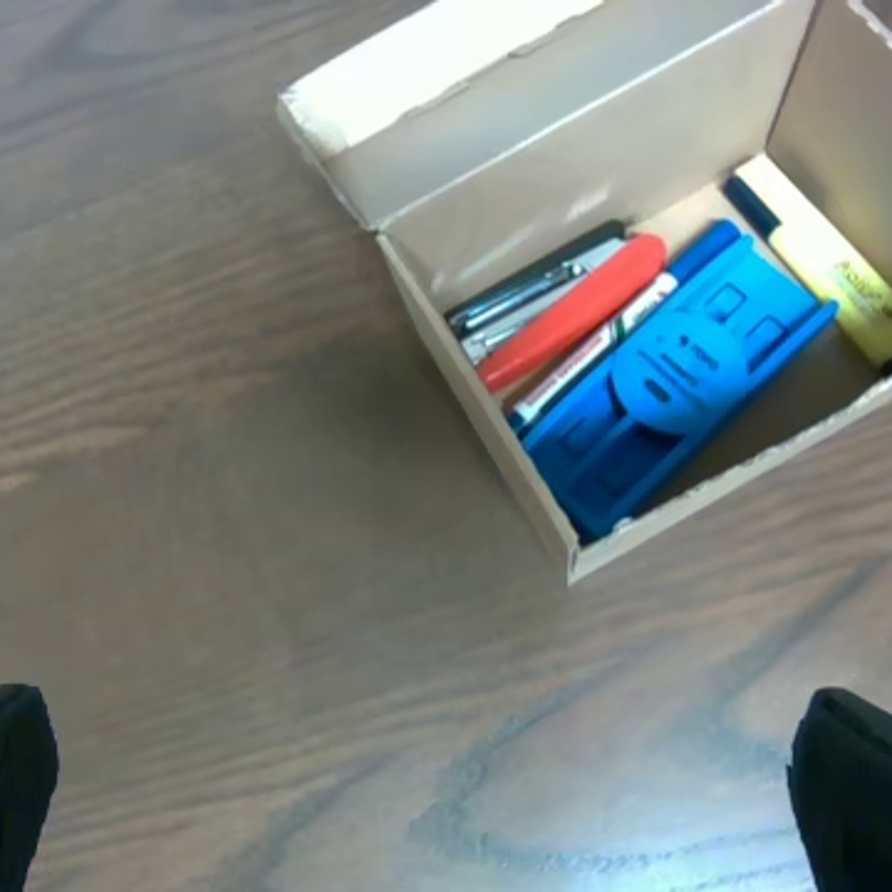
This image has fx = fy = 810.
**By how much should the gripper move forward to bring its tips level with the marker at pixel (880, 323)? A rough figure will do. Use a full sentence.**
The forward distance from the fingertips along the tool axis to the marker at pixel (880, 323) is 26 cm.

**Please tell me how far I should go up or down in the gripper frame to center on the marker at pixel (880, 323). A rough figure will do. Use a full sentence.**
The gripper's vertical error to the marker at pixel (880, 323), expressed in its own frame, is 3 cm down.

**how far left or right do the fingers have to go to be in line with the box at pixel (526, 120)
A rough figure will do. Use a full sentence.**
The lateral shift required before the jaws line up with the box at pixel (526, 120) is 4 cm to the right.

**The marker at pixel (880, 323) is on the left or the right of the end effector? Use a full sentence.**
To center on the marker at pixel (880, 323), the arm must translate right.

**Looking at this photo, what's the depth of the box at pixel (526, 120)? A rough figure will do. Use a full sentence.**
Seen from the camera, the box at pixel (526, 120) lies at a depth of 29 cm.

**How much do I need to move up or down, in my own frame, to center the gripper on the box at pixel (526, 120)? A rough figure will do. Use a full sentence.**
In the gripper's frame, the box at pixel (526, 120) sits relative to its pointing line, up or down, at 5 cm up.

